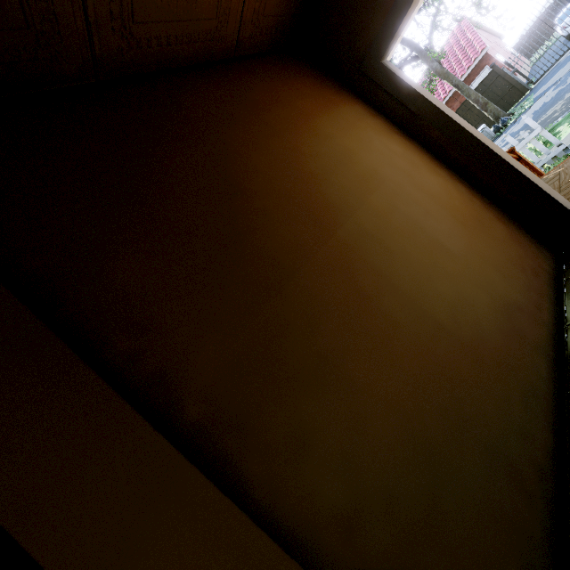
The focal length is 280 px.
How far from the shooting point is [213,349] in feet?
3.15

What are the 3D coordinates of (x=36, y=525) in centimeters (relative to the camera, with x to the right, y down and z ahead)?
(-53, 51, 60)

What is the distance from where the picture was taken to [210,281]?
3.54 ft

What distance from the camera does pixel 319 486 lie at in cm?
87

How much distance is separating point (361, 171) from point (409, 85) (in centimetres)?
103

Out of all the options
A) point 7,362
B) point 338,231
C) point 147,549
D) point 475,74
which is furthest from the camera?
point 475,74

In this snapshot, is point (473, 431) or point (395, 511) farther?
point (473, 431)

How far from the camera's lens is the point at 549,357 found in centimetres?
160

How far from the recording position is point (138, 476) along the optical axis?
70 centimetres

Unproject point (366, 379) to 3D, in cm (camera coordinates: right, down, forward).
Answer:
(32, 37, 111)

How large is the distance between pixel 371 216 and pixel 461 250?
0.67 metres

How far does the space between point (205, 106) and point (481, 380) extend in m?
2.00

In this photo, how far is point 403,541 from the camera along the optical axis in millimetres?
882

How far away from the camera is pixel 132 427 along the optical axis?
0.74 metres

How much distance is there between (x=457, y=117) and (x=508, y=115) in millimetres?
18538

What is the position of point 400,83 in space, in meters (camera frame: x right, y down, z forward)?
(0.91, -1.60, 2.26)

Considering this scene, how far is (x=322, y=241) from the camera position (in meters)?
1.40

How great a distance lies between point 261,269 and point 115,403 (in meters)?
0.68

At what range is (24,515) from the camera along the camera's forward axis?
0.60 m

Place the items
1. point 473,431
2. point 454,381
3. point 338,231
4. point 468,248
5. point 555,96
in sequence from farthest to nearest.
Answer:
point 555,96 → point 468,248 → point 338,231 → point 454,381 → point 473,431

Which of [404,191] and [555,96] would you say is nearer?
[404,191]

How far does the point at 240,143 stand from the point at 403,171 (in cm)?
120

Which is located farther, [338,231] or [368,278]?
[338,231]
